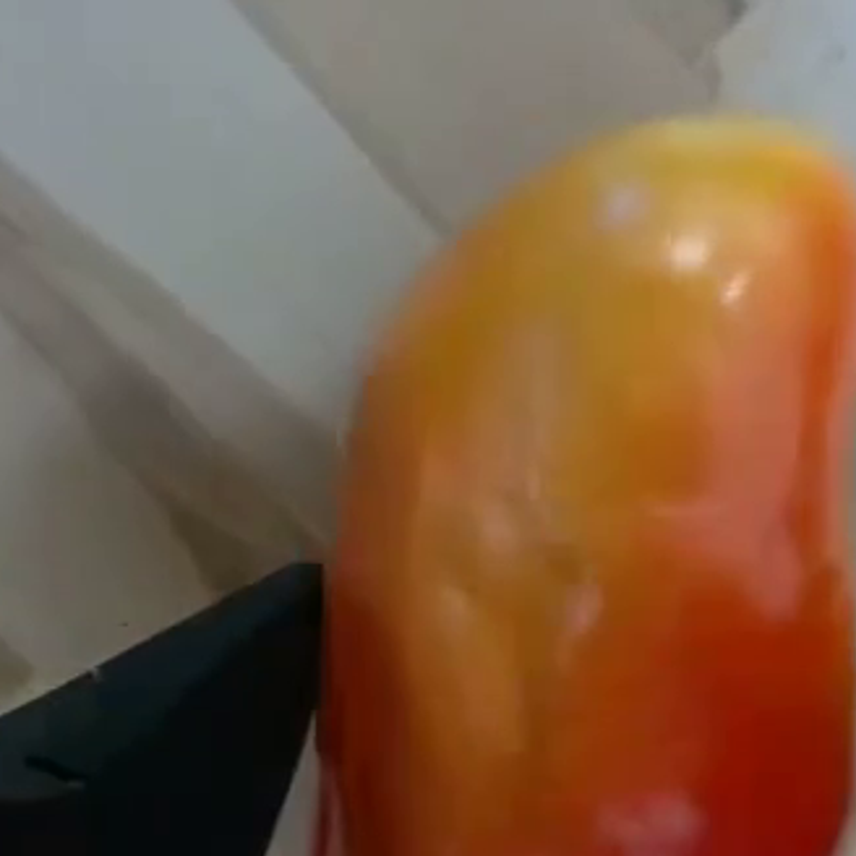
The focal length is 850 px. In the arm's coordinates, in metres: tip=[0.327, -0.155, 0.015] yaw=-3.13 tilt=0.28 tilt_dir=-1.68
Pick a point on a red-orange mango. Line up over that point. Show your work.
Red-orange mango: pixel (598, 523)
Where the gripper would land: (625, 617)
Error right in the picture ≈ -0.006 m
Error up in the picture ≈ 0.014 m
Picture right, in the arm's axes = (cos(yaw), sin(yaw)) = (cos(-3.13), sin(-3.13)) = (-1.000, -0.012)
Picture up, in the arm's axes = (-sin(yaw), cos(yaw)) = (0.012, -1.000)
Move = error right * picture right + error up * picture up = -0.006 * (-1.000, -0.012) + 0.014 * (0.012, -1.000) = (0.006, -0.014) m
New position = tip + move = (0.327, -0.155) + (0.006, -0.014) = (0.333, -0.169) m
Length of the move = sqrt(0.006^2 + (-0.014)^2) = 0.015 m
Lined up to begin with (within 0.02 m)? 0.015 < 0.02, so yes
